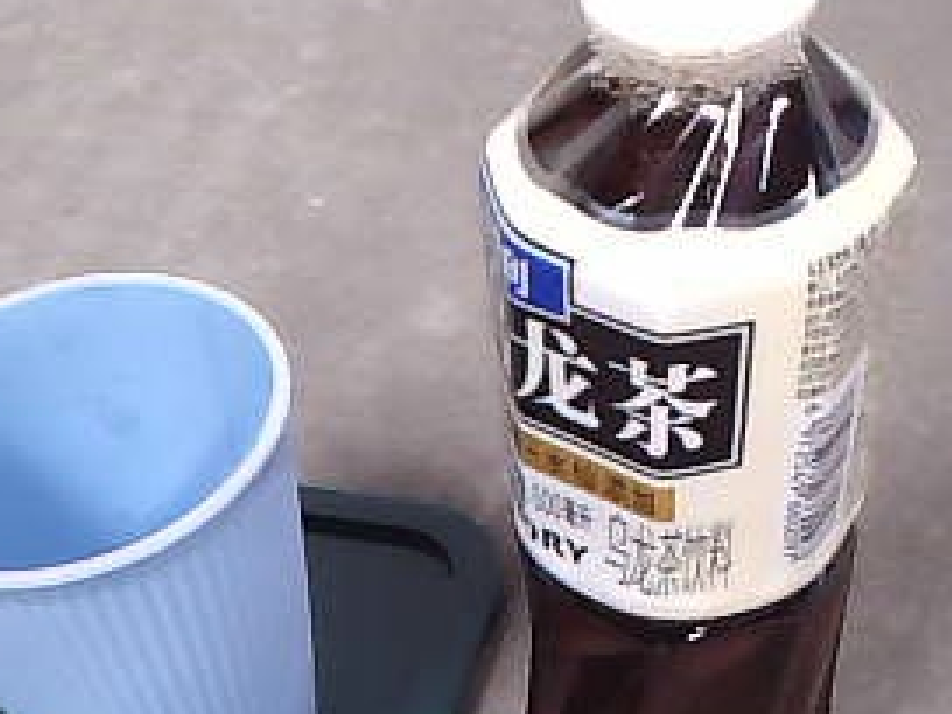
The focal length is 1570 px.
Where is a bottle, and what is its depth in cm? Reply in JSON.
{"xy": [698, 187], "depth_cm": 20.4}
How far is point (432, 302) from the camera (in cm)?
46.5
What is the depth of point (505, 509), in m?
0.41
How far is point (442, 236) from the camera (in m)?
0.48
